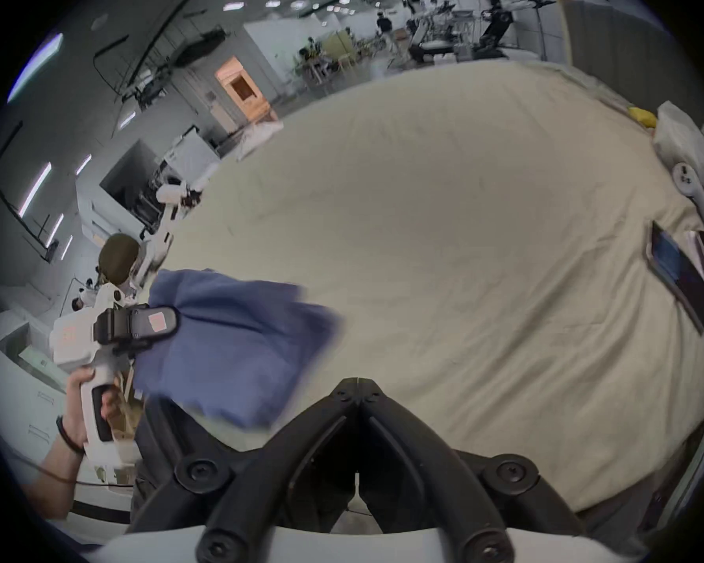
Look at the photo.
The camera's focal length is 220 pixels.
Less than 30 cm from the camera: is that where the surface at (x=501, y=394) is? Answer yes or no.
yes
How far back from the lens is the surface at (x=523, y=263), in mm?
156 mm
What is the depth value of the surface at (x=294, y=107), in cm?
362.4 cm
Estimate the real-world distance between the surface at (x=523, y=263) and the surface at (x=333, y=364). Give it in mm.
192 mm
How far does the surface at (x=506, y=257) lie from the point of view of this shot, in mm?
166 mm
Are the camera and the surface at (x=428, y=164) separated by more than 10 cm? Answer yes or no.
yes
